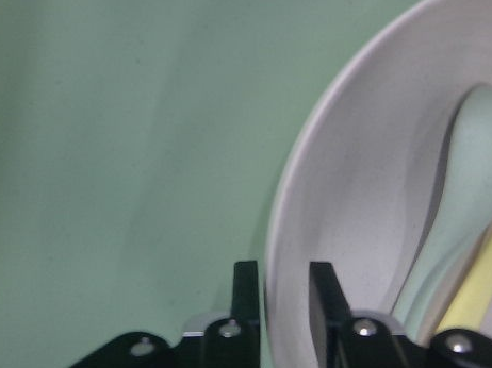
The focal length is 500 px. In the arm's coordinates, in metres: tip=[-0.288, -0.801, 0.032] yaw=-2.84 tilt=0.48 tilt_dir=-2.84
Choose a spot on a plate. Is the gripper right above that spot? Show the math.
Plate: pixel (359, 189)
Where the gripper would land: (286, 295)
Gap right in the image ≈ 0.042 m
Gap up in the image ≈ 0.026 m
Image right, in the arm's axes = (cos(yaw), sin(yaw)) = (cos(-2.84), sin(-2.84)) = (-0.955, -0.297)
Image up, in the arm's axes = (-sin(yaw), cos(yaw)) = (0.297, -0.955)
Move = gap right * image right + gap up * image up = 0.042 * (-0.955, -0.297) + 0.026 * (0.297, -0.955) = (-0.032, -0.037) m
Target = tip + move = (-0.288, -0.801) + (-0.032, -0.037) = (-0.320, -0.838) m
Distance to move = sqrt((-0.032)^2 + (-0.037)^2) = 0.049 m
Lined up (within 0.02 m)? 0.049 >= 0.02, so no
